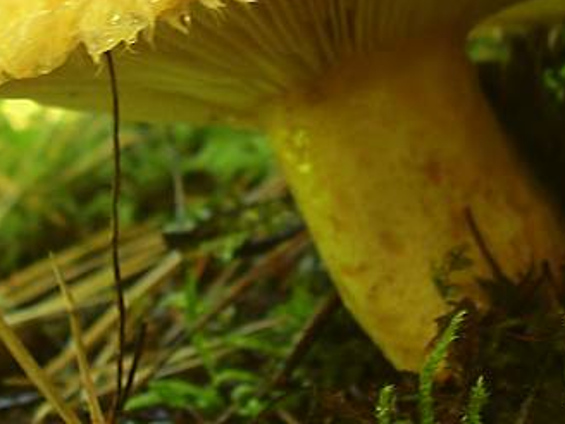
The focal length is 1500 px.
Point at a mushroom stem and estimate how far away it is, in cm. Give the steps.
Location: (410, 188)
Endpoints: (352, 61), (476, 302)
Size in pixels = √((476 - 352)² + (302 - 61)²) = 271 px
Real size ≈ 3.1 cm
Distance from the camera = focal length × real size / size in pixels = 1500 × 3.1 / 271 = 17.2 cm
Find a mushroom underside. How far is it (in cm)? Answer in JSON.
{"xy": [379, 7], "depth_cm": 16.8}
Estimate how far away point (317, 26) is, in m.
0.165
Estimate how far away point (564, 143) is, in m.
0.189
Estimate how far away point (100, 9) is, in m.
0.139
